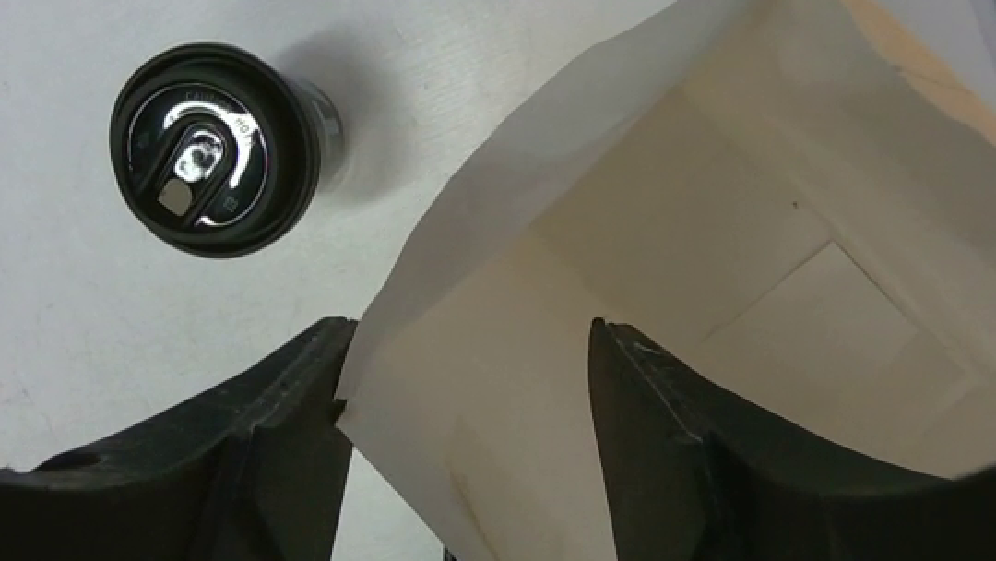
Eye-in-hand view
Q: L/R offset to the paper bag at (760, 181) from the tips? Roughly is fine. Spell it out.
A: Right fourteen centimetres
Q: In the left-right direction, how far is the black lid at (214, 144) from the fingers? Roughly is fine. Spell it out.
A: Left ten centimetres
